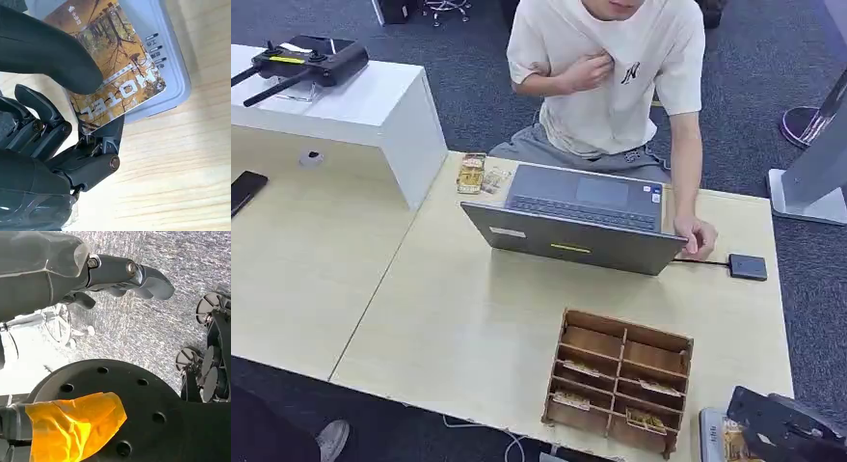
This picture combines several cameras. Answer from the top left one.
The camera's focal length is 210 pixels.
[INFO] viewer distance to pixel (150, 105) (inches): 6.4
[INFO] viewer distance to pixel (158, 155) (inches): 7.4
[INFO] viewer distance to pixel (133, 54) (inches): 4.9
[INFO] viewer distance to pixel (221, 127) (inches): 6.8
